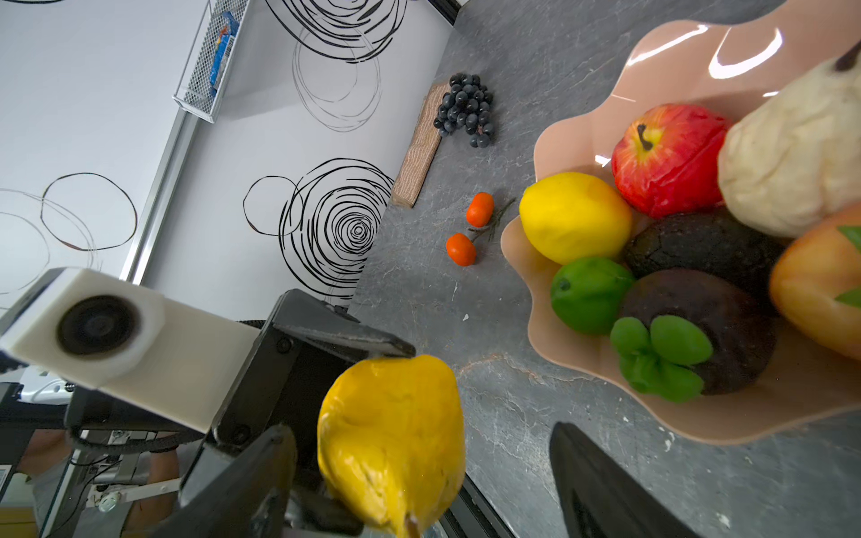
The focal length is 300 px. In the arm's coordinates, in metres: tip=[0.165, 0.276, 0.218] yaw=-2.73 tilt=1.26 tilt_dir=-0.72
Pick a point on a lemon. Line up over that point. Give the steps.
Lemon: at (391, 443)
Going straight down, the gripper lands at: (417, 438)
Gap right in the image ≈ 0.001 m
Gap up in the image ≈ -0.001 m
Image right, in the arm's axes = (cos(yaw), sin(yaw)) = (cos(-2.73), sin(-2.73)) = (-0.916, -0.400)
Image up, in the arm's axes = (-sin(yaw), cos(yaw)) = (0.400, -0.916)
Move = gap right × image right + gap up × image up = 0.001 × (-0.916, -0.400) + (-0.001) × (0.400, -0.916) = (-0.001, 0.001) m
Goal = tip + move = (0.165, 0.276) + (-0.001, 0.001) = (0.164, 0.277) m
Length of the move = √((-0.001)² + 0.001²) = 0.001 m
Lined up before the move (within 0.02 m)? 0.001 < 0.02, so yes
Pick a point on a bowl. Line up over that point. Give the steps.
Bowl: at (675, 61)
Going straight down, the gripper lands at: (417, 438)
Gap right in the image ≈ 0.112 m
Gap up in the image ≈ 0.227 m
Image right, in the arm's axes = (cos(yaw), sin(yaw)) = (cos(-2.73), sin(-2.73)) = (-0.916, -0.400)
Image up, in the arm's axes = (-sin(yaw), cos(yaw)) = (0.400, -0.916)
Move = gap right × image right + gap up × image up = 0.112 × (-0.916, -0.400) + 0.227 × (0.400, -0.916) = (-0.012, -0.253) m
Goal = tip + move = (0.165, 0.276) + (-0.012, -0.253) = (0.153, 0.023) m
Length of the move = √((-0.012)² + (-0.253)²) = 0.253 m
Lined up before the move (within 0.02 m)? 0.253 ≥ 0.02, so no
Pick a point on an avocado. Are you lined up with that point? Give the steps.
Avocado: at (703, 245)
Going straight down, the gripper lands at: (417, 438)
Gap right in the image ≈ 0.073 m
Gap up in the image ≈ 0.090 m
Image right, in the arm's axes = (cos(yaw), sin(yaw)) = (cos(-2.73), sin(-2.73)) = (-0.916, -0.400)
Image up, in the arm's axes = (-sin(yaw), cos(yaw)) = (0.400, -0.916)
Move = gap right × image right + gap up × image up = 0.073 × (-0.916, -0.400) + 0.090 × (0.400, -0.916) = (-0.031, -0.112) m
Goal = tip + move = (0.165, 0.276) + (-0.031, -0.112) = (0.134, 0.164) m
Length of the move = √((-0.031)² + (-0.112)²) = 0.116 m
Lined up (within 0.02 m)? 0.116 ≥ 0.02, so no
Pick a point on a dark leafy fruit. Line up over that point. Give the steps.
Dark leafy fruit: at (694, 326)
Going straight down, the gripper lands at: (417, 438)
Gap right in the image ≈ 0.059 m
Gap up in the image ≈ 0.042 m
Image right, in the arm's axes = (cos(yaw), sin(yaw)) = (cos(-2.73), sin(-2.73)) = (-0.916, -0.400)
Image up, in the arm's axes = (-sin(yaw), cos(yaw)) = (0.400, -0.916)
Move = gap right × image right + gap up × image up = 0.059 × (-0.916, -0.400) + 0.042 × (0.400, -0.916) = (-0.037, -0.062) m
Goal = tip + move = (0.165, 0.276) + (-0.037, -0.062) = (0.128, 0.214) m
Length of the move = √((-0.037)² + (-0.062)²) = 0.072 m
Lined up before the move (within 0.02 m)? 0.072 ≥ 0.02, so no
